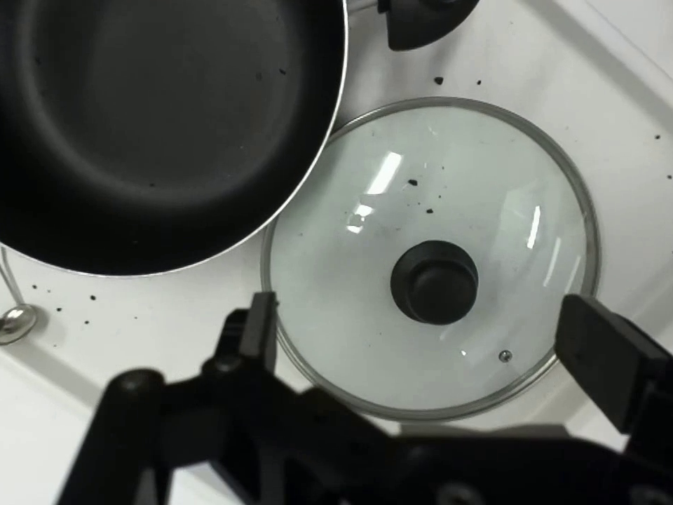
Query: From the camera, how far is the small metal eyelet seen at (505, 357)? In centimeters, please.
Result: 42 cm from the camera.
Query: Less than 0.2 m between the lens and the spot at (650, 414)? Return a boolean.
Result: True
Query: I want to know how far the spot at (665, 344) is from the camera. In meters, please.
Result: About 0.41 m from the camera.
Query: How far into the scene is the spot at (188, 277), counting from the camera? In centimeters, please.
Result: Approximately 40 cm.
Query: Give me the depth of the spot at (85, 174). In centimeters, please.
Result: 37 cm or so.
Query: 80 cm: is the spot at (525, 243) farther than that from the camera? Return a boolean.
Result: False
